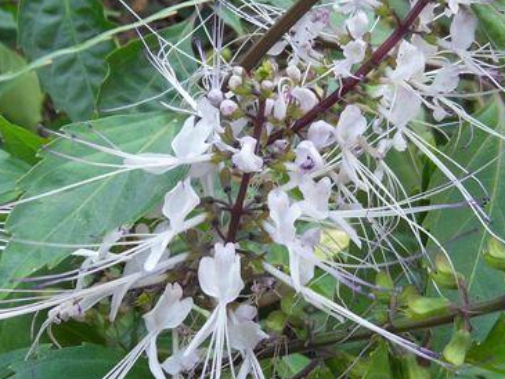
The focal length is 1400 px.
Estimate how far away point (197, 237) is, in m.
0.32
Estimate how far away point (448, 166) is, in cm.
36.3
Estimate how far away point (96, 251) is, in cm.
32.2
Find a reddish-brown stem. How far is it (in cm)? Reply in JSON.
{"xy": [371, 60], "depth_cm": 32.3}
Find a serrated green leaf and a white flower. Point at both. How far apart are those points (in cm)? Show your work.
Serrated green leaf: pixel (502, 208), depth ≈ 35.2 cm
White flower: pixel (165, 321), depth ≈ 30.8 cm
Offset across the image ≈ 8.2 cm
Depth offset = 35.2 - 30.8 = 4.4 cm
Straight-line distance = sqrt(offset across the image^2 + depth offset^2) = sqrt(8.2^2 + 4.4^2) = 9.3 cm
